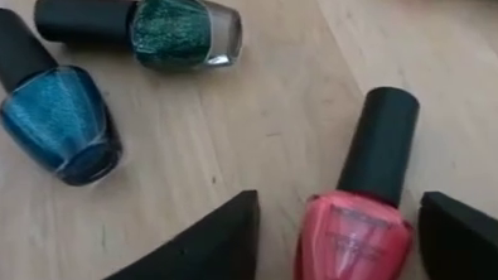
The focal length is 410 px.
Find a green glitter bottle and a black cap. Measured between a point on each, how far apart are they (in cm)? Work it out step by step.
Green glitter bottle: at (178, 30), depth ≈ 10.9 cm
Black cap: at (375, 169), depth ≈ 9.2 cm
Gap in the image plane ≈ 6.1 cm
Depth gap = 10.9 − 9.2 = 1.7 cm
Straight-line distance = √(gap in the image plane² + depth gap²) = √(6.1² + 1.7²) = 6.3 cm
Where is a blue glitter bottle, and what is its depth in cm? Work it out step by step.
Position in the image: (52, 112)
Edges: (7, 129), (70, 66)
Size in the image = √((70 − 7)² + (129 − 66)²) = 89 px
True size ≈ 2.1 cm
Depth = focal length × true size ÷ size in the image = 410 × 2.1 ÷ 89 = 9.7 cm
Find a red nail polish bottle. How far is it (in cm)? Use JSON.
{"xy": [354, 239], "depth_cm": 8.4}
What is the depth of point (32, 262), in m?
0.098
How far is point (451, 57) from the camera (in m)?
0.120
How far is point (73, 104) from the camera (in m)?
0.101
